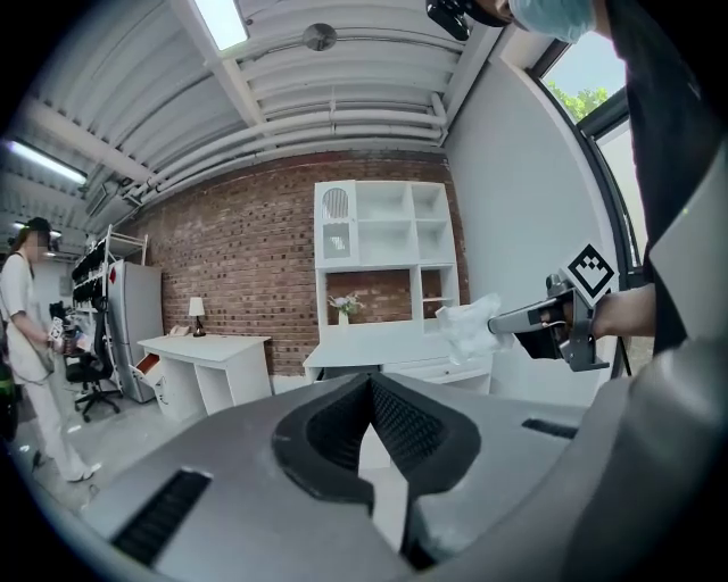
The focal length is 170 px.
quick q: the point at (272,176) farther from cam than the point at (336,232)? Yep
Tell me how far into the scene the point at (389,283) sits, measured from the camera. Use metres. 1.47 m
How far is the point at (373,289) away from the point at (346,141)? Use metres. 1.44 m
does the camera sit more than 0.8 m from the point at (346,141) Yep
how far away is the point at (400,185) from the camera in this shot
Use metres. 1.21 m
